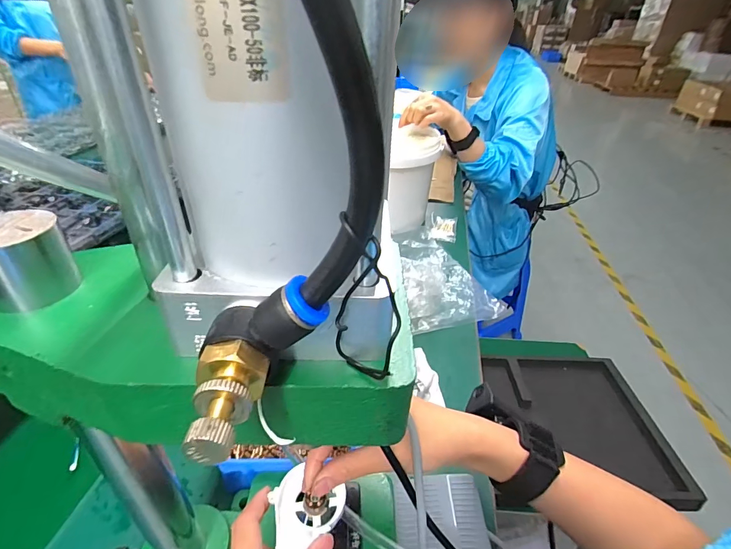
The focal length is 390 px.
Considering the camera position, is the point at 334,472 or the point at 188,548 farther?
the point at 188,548

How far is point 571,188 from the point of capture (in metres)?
1.313

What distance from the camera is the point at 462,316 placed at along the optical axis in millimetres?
609

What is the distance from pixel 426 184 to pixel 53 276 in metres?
0.728

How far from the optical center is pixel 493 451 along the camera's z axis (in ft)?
0.874

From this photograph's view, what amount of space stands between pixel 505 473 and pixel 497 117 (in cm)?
95.1

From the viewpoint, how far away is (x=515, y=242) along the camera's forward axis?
125.2 centimetres

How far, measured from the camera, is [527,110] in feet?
3.155

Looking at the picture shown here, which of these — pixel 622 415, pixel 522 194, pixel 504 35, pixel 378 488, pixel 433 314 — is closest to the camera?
pixel 378 488

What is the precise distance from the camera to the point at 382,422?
0.434ft

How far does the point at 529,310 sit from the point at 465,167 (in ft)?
4.933

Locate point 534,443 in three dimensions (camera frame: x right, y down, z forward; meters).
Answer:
(0.120, 0.120, 0.273)

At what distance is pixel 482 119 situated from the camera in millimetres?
1058

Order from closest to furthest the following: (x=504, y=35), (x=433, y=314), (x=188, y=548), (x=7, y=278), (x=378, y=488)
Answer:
(x=7, y=278), (x=188, y=548), (x=378, y=488), (x=433, y=314), (x=504, y=35)

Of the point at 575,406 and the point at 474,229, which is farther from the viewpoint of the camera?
the point at 474,229

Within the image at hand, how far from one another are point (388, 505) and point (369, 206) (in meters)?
0.321

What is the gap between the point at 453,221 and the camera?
0.859 m

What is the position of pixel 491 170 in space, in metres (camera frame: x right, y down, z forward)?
(0.300, -0.248, 0.916)

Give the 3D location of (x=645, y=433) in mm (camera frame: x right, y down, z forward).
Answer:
(490, 279, 675)

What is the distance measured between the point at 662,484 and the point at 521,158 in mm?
705

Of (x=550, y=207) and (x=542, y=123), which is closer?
(x=542, y=123)

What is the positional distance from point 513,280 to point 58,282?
136.8 centimetres

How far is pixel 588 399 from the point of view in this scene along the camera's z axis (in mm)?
755
